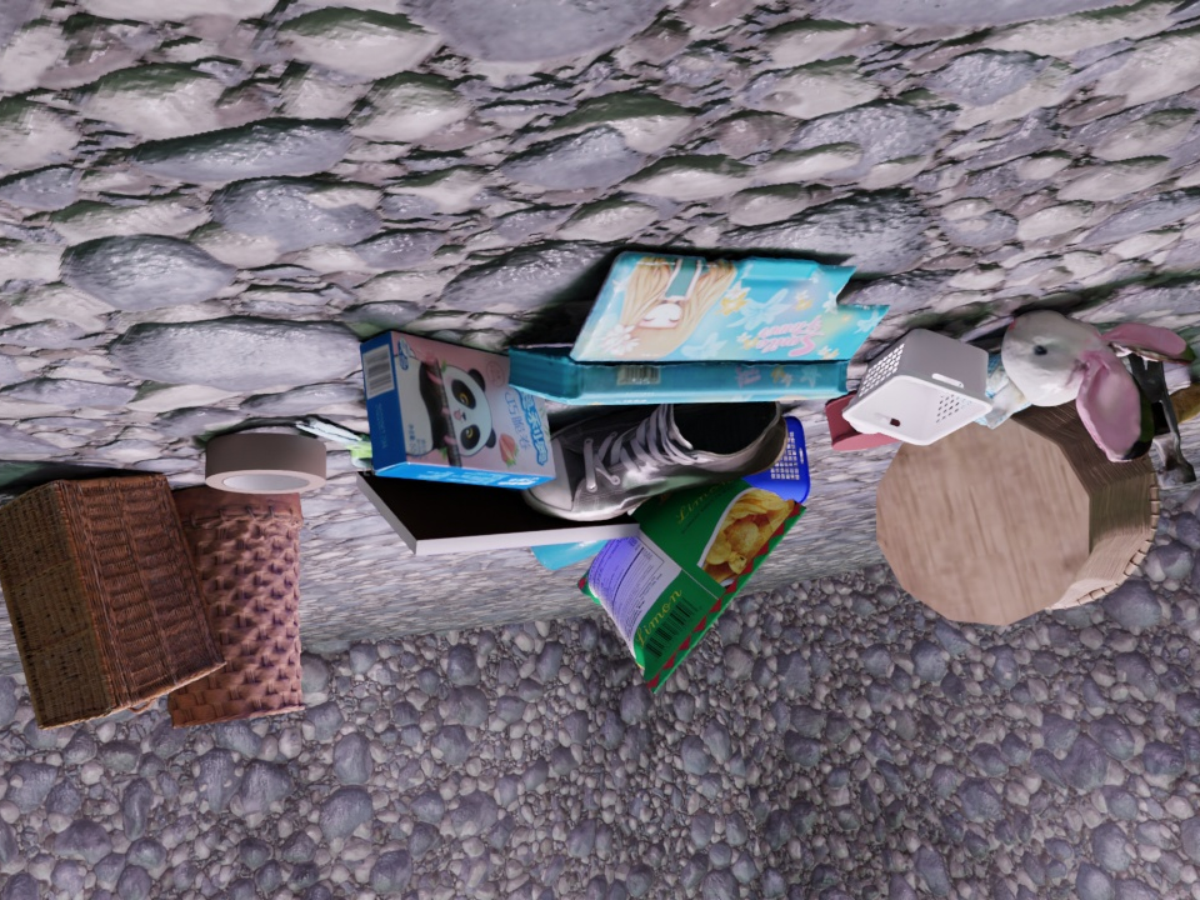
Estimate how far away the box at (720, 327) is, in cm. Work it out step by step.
Opposite edges: (511, 348), (860, 346)
True size ≈ 23.0 cm
Size in pixels = √((860 − 511)² + (348 − 346)²) = 349 px
Focal length ≈ 1150 px
Distance from the camera = focal length × true size ÷ size in pixels = 1150 × 23.0 ÷ 349 = 75.8 cm
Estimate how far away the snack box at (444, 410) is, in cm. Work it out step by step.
Opposite edges: (367, 412), (546, 412)
True size ≈ 12.0 cm
Size in pixels = 546 − 367 = 179 px
Distance from the camera = focal length × true size ÷ size in pixels = 1150 × 12.0 ÷ 179 = 77.1 cm
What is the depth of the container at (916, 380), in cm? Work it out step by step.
Opposite edges: (842, 410), (990, 410)
True size ≈ 12.0 cm
Size in pixels = 990 − 842 = 148 px
Distance from the camera = focal length × true size ÷ size in pixels = 1150 × 12.0 ÷ 148 = 93.2 cm
